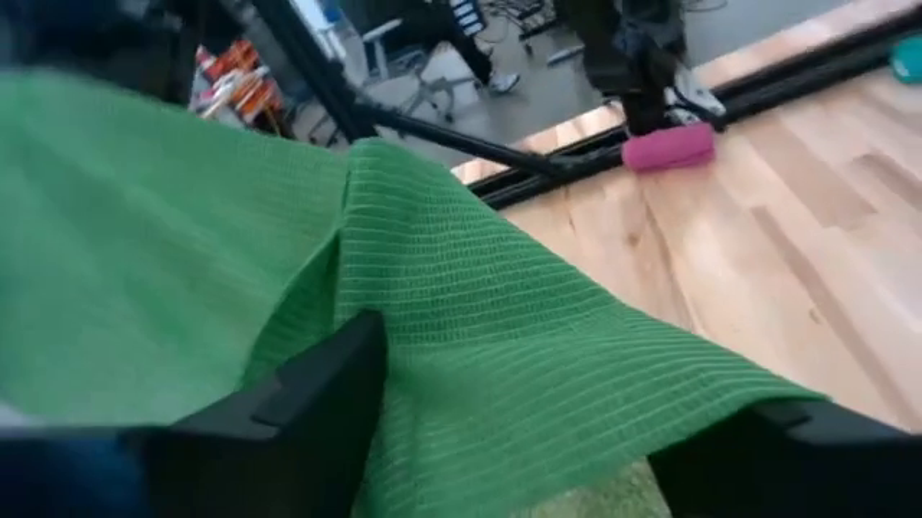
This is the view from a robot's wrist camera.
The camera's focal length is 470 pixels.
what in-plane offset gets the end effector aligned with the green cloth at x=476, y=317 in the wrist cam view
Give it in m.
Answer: Left by 0.007 meters; up by 0.008 meters.
